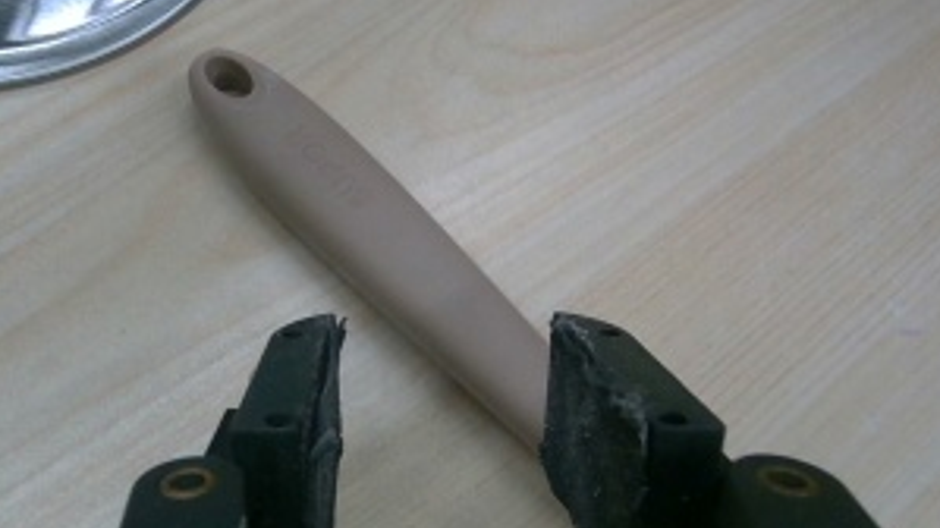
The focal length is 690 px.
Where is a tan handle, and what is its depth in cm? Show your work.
Pixel: (331, 193)
Endpoints: (343, 275), (416, 202)
Size in the image = √((416 - 343)² + (275 - 202)²) = 103 px
Actual size ≈ 2.3 cm
Distance = focal length × actual size / size in the image = 690 × 2.3 / 103 = 15.4 cm
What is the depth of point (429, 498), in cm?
14.3
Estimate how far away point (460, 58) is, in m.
0.18
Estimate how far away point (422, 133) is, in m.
0.17
